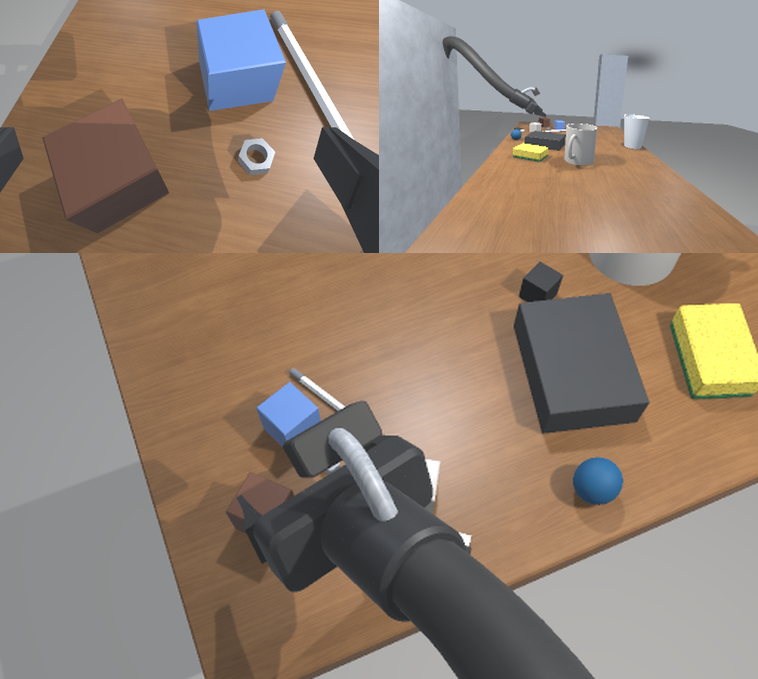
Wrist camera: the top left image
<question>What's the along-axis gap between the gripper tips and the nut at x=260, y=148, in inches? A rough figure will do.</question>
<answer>2 in</answer>
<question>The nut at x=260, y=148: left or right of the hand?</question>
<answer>right</answer>
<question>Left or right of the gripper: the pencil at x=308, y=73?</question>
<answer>right</answer>
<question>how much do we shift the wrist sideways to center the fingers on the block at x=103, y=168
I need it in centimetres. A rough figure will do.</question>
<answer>3 cm left</answer>
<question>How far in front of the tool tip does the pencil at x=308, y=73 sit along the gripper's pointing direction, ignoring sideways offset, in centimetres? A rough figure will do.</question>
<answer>8 cm</answer>
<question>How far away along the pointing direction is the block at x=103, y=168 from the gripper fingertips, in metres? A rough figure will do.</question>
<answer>0.02 m</answer>
